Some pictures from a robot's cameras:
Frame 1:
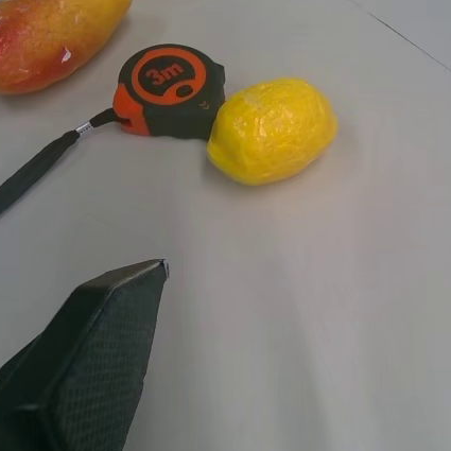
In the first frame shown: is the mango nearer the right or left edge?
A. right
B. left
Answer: B
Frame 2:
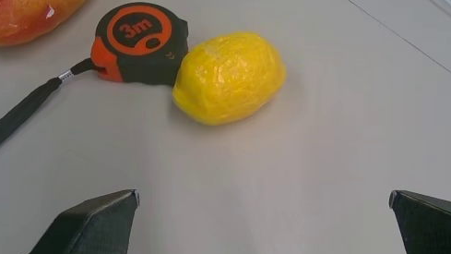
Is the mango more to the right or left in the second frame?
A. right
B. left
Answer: B
